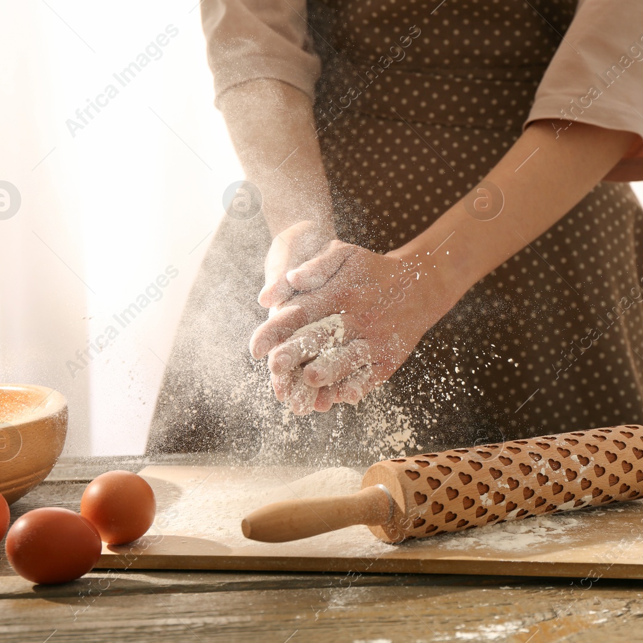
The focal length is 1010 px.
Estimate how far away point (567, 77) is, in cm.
89.2
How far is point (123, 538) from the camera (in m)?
0.634
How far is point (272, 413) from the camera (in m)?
0.854
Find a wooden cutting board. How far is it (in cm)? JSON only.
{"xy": [361, 552], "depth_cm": 61.7}
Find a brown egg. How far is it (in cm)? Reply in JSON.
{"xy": [52, 546], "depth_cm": 57.6}
